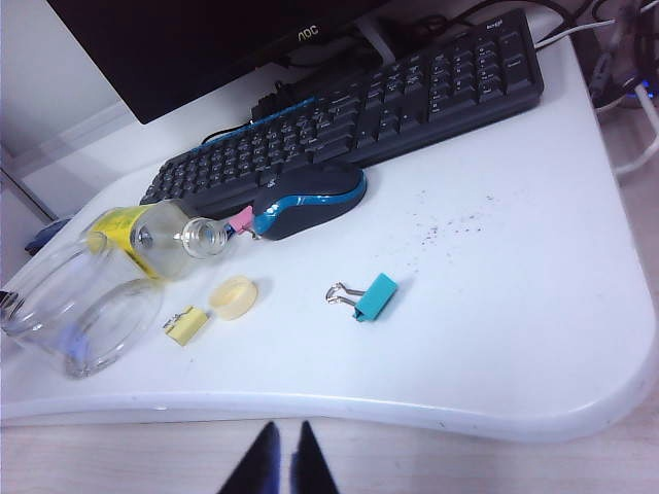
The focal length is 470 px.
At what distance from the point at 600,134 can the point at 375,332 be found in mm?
180

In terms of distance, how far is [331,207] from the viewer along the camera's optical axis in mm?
347

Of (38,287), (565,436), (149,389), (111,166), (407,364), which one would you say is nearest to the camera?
(565,436)

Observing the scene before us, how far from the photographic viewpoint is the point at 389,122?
15.05 inches

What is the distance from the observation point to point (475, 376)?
0.197 meters

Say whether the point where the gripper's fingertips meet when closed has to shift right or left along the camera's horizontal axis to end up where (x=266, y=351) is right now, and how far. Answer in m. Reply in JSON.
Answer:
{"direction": "left", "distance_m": 0.032}

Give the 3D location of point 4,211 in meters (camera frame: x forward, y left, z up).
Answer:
(0.893, 0.629, 0.065)

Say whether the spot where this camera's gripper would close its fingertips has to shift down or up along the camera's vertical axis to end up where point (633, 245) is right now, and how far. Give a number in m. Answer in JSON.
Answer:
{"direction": "up", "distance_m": 0.037}

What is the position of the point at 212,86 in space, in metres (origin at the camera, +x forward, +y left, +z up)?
(0.543, 0.142, 0.183)

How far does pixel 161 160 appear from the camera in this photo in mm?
771

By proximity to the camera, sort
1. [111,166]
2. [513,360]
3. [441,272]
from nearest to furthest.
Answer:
[513,360] < [441,272] < [111,166]

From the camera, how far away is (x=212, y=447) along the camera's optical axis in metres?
0.320

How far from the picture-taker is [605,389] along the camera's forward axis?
0.168 meters

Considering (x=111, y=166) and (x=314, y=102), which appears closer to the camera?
(x=314, y=102)

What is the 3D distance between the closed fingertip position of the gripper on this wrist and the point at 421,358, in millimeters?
132

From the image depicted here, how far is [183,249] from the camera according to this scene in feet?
1.247

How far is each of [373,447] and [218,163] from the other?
34.9 cm

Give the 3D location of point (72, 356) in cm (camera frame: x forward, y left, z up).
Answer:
(34.4, 19.2, -8.1)

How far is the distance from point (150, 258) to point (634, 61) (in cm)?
43.2

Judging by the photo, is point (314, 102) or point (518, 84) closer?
point (518, 84)

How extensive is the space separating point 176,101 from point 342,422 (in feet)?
1.474

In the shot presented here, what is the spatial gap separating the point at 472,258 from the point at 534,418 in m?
0.096

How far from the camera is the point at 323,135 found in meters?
0.424

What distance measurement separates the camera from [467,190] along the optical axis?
0.298 m

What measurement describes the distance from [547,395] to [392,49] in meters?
0.444

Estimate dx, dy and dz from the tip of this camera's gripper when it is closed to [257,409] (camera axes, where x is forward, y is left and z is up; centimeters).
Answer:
(16.1, 3.4, -5.2)

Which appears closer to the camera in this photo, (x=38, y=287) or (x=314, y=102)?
(x=38, y=287)
